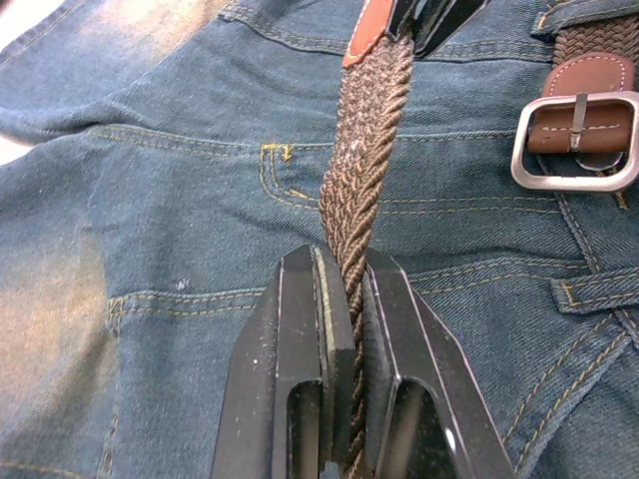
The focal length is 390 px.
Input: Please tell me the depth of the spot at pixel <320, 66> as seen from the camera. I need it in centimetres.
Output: 23 cm
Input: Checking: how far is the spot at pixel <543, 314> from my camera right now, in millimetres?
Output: 130 mm
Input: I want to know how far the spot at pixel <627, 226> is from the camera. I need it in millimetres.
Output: 135 mm
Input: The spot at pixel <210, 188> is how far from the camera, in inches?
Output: 8 in
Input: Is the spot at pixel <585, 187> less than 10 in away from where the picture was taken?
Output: yes
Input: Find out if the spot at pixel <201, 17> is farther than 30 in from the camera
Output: no
